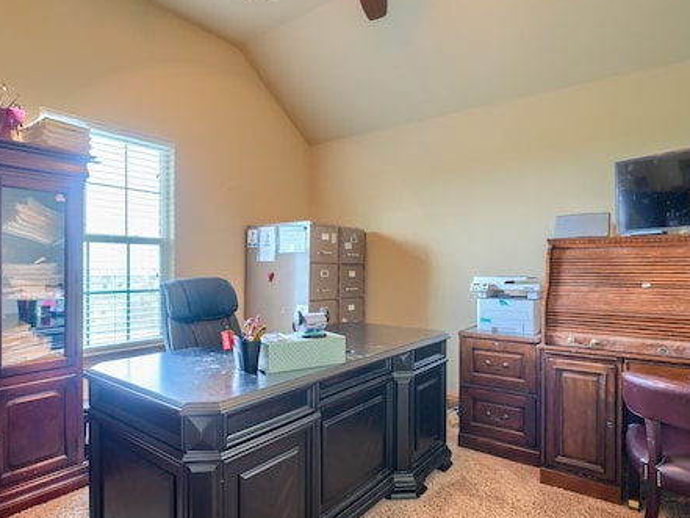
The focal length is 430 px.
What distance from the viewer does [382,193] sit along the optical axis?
14.8 ft

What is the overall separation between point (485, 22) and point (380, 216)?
6.08ft

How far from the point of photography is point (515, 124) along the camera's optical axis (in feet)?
12.5

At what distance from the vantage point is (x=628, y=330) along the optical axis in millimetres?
2488

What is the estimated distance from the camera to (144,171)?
345cm

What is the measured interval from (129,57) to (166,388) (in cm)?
290

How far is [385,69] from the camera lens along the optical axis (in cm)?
392

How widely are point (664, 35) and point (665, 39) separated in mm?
36

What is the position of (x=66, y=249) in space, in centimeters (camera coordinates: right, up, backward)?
(-161, 5, -240)

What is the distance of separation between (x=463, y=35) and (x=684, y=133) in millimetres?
1667

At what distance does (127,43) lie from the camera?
3277 millimetres

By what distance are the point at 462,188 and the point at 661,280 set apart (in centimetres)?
185

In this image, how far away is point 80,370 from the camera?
240 centimetres

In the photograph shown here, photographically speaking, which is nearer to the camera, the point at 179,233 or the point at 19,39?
the point at 19,39

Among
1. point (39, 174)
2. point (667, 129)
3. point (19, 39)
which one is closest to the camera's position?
point (39, 174)

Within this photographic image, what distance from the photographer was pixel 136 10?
3.34 m

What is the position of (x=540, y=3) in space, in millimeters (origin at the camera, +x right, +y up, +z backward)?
(1303, 1706, -3141)

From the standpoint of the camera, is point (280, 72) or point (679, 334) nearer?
point (679, 334)

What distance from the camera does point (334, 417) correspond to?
189 cm

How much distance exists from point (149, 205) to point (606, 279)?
3.30 meters

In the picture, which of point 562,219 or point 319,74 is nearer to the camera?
point 562,219

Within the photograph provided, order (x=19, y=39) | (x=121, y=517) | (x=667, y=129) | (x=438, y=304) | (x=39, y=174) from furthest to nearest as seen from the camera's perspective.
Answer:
(x=438, y=304)
(x=667, y=129)
(x=19, y=39)
(x=39, y=174)
(x=121, y=517)

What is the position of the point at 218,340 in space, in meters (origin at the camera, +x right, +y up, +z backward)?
(-0.79, -0.51, -2.60)
